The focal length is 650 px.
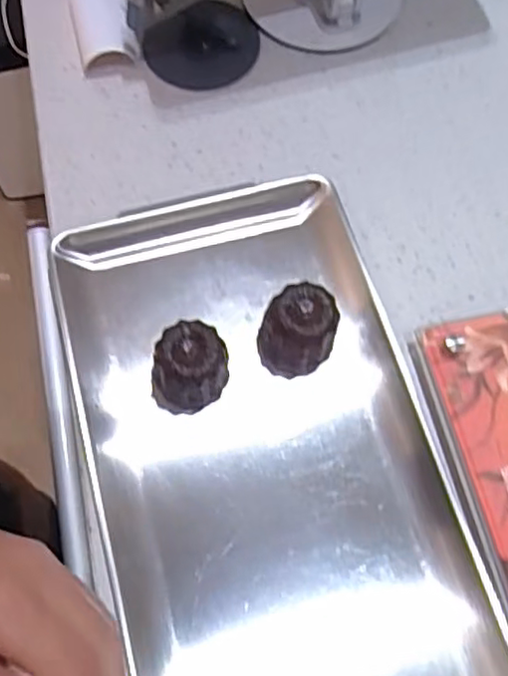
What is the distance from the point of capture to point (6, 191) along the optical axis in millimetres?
1257

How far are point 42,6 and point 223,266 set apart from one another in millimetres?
268

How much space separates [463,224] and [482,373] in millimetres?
114

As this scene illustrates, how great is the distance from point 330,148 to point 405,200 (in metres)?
0.065

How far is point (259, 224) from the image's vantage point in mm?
433

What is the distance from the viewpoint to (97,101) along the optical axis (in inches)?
18.73

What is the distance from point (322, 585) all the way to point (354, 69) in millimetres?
366

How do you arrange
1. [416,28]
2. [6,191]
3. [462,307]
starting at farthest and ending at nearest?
1. [6,191]
2. [416,28]
3. [462,307]

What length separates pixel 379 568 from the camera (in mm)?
383

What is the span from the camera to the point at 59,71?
47.8 cm

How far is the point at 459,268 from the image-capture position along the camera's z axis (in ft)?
1.480

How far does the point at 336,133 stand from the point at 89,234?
0.194 meters

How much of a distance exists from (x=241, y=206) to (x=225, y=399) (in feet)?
0.424

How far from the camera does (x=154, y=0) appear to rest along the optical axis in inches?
17.66

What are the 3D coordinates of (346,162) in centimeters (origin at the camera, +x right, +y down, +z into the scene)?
(6.5, -12.5, 46.7)

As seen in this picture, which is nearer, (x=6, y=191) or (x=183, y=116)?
(x=183, y=116)

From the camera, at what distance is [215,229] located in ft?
1.404

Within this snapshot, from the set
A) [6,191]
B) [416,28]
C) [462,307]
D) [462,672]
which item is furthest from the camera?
[6,191]

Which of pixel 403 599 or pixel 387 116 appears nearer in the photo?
pixel 403 599

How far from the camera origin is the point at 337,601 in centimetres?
37.8

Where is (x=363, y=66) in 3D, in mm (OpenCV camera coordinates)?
(82, -207, 497)

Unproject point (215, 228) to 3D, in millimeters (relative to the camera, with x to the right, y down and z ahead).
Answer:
(-26, -73, 428)

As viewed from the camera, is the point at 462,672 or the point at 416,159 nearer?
the point at 462,672
